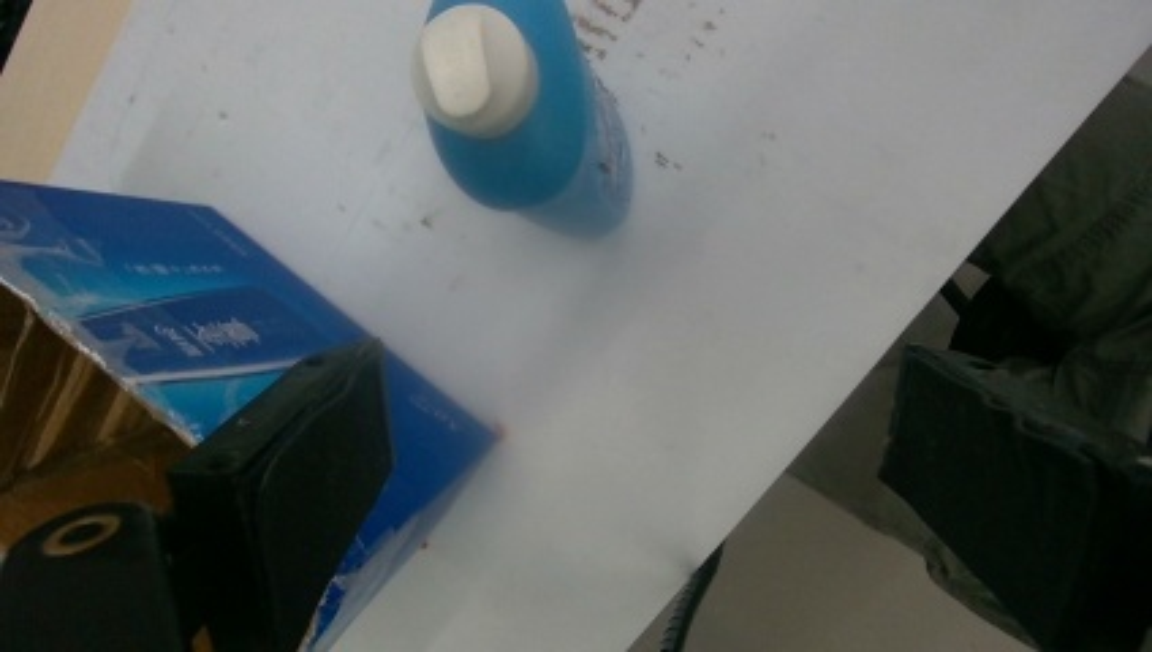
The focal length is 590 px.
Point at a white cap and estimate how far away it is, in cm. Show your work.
Position in the image: (474, 61)
Edges: (414, 71), (536, 71)
Size in pixels = 536 − 414 = 122 px
Real size ≈ 3.2 cm
Depth = focal length × real size ÷ size in pixels = 590 × 3.2 ÷ 122 = 15.5 cm
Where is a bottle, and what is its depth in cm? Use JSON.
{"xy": [525, 129], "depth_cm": 16.4}
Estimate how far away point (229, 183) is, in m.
0.38
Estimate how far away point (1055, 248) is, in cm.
42.6
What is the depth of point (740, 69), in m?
0.32
